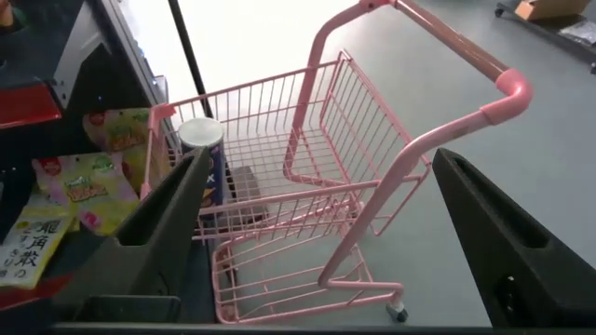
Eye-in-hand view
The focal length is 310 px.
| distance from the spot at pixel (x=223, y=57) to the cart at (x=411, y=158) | 2.12 m. |
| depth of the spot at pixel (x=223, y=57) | 2.26 m. |
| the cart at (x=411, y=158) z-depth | 0.43 m. |
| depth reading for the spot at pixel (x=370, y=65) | 2.13 m. |
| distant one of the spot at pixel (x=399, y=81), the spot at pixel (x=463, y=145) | The spot at pixel (x=399, y=81). |
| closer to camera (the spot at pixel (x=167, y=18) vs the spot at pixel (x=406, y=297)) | The spot at pixel (x=406, y=297). |
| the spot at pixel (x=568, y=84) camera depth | 1.96 m. |
